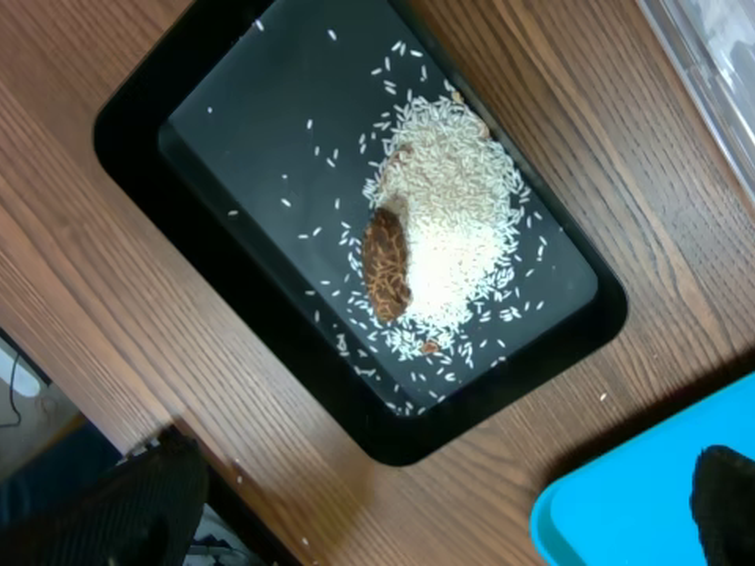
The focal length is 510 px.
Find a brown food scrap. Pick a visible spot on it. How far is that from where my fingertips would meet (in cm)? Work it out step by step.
Where the fingertips would meet: pixel (446, 465), depth ~ 9.5 cm
Brown food scrap: pixel (384, 242), depth ~ 29.1 cm
Forward = object depth - fingertip depth = 29.1 - 9.5 = 19.6 cm
Right of the fingertips ~ -3.7 cm
Down from the fingertips ~ -5.8 cm
Total distance = sqrt(forward**2 + right**2 + down**2) = sqrt(19.6**2 + (-3.7)**2 + (-5.8)**2) = 20.8 cm
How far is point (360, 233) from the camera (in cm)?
31.0
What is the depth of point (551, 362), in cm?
31.1
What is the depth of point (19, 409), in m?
1.422
